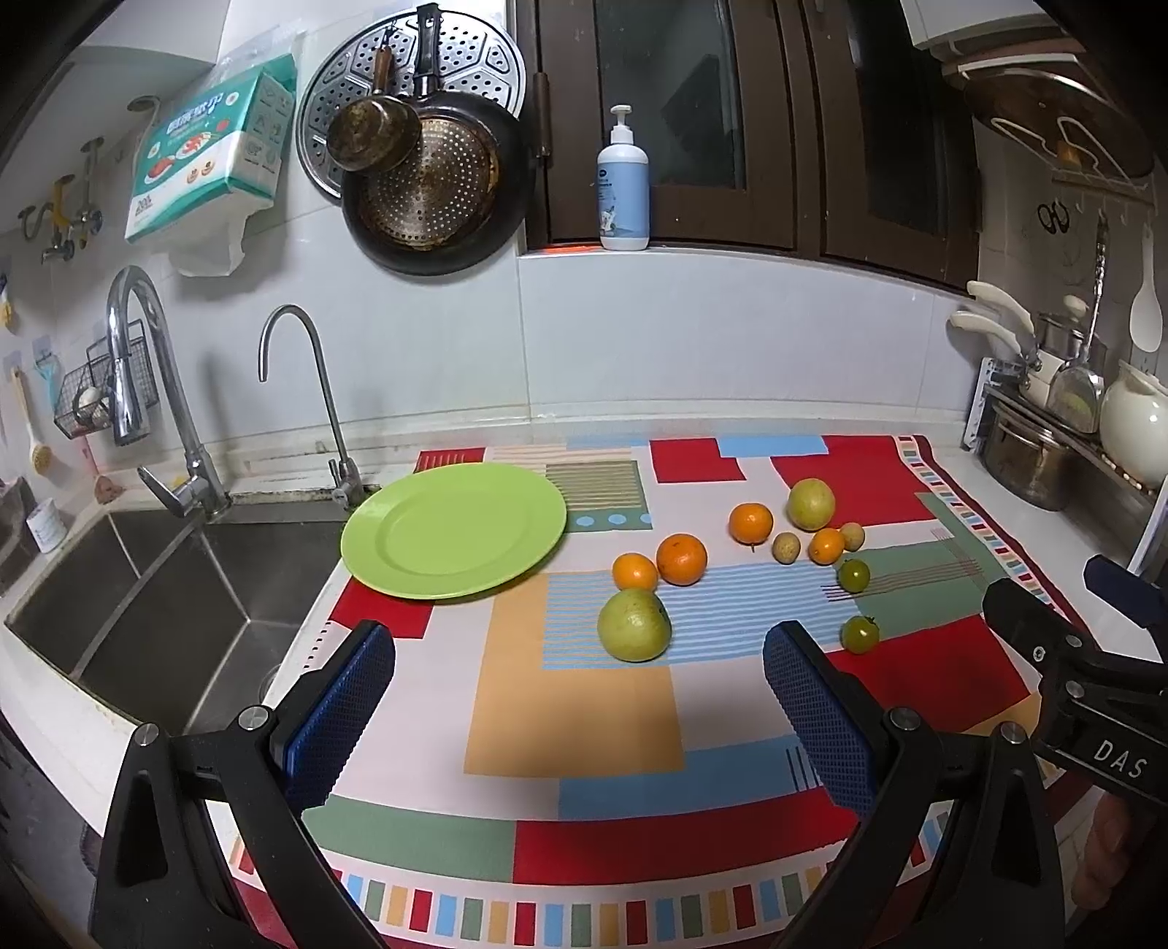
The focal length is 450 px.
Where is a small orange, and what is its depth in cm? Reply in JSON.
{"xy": [683, 558], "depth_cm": 33.7}
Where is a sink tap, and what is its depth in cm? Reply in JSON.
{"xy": [201, 489], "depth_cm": 47.0}
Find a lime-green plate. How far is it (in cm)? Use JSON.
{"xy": [444, 531], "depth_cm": 42.0}
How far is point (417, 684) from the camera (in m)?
0.27
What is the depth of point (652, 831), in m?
0.18
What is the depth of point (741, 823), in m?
0.18
